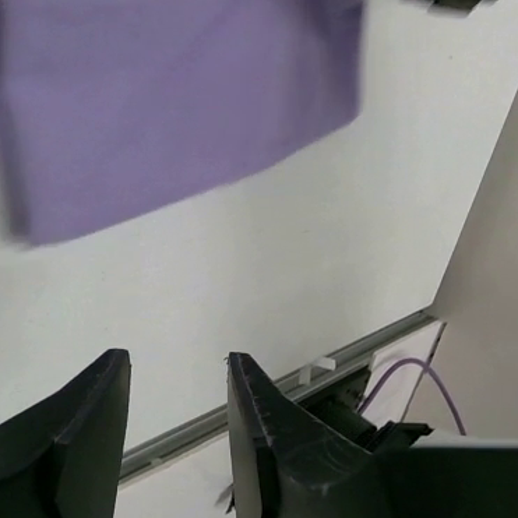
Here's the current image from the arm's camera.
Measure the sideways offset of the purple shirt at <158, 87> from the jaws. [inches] The lateral move that lines the hand up with the purple shirt at <158, 87> is 0.6 in to the left.
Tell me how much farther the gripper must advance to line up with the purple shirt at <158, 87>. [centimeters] The approach-axis offset between the TCP and the purple shirt at <158, 87> is 18.3 cm.
